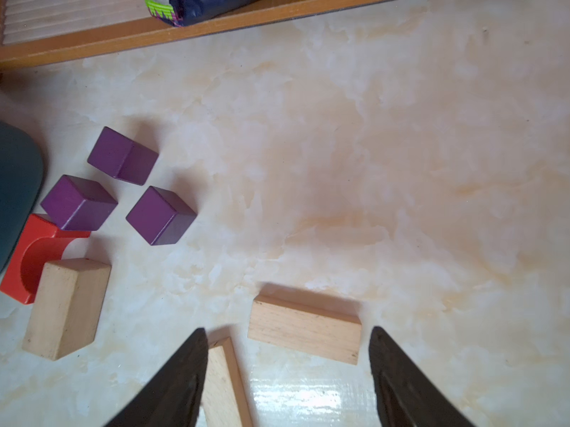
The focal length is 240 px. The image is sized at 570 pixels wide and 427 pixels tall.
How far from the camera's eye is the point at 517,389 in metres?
0.158

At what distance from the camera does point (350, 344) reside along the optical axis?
161mm

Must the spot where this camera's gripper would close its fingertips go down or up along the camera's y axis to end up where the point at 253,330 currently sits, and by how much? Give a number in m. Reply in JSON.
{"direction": "down", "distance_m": 0.028}

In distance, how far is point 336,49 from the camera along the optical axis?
0.635 ft

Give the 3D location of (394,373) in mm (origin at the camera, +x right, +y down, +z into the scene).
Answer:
(36, 48, 79)

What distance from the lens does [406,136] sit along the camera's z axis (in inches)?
7.12

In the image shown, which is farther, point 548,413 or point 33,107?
point 33,107

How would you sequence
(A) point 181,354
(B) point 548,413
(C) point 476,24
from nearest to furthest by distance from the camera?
(A) point 181,354 < (B) point 548,413 < (C) point 476,24

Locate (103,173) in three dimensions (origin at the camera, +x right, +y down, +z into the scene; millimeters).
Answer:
(-159, -33, 210)

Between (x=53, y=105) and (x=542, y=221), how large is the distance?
16.24 inches

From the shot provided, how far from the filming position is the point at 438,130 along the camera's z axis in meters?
0.178

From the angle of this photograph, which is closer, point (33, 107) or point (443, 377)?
point (443, 377)

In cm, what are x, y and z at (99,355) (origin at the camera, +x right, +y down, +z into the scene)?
(-14.8, 10.6, 19.6)

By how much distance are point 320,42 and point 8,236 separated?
0.300m

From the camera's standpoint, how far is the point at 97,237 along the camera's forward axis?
205mm

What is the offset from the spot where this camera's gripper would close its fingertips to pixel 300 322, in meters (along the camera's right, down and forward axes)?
(0.010, 0.021, 0.069)

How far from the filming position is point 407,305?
0.171 m

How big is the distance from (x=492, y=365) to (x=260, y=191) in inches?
7.66

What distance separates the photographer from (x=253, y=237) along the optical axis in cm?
18.8

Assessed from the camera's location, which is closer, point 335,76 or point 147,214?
point 147,214

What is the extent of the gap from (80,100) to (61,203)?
0.102m

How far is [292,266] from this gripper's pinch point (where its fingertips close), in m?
0.087

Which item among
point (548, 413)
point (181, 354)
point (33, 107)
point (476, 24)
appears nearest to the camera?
point (181, 354)

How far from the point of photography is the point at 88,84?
0.220 meters

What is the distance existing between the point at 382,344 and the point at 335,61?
19.2 cm

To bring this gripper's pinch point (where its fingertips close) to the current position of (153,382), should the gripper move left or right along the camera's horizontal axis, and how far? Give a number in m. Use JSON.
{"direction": "left", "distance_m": 0.039}

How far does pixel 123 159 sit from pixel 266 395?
0.192 meters
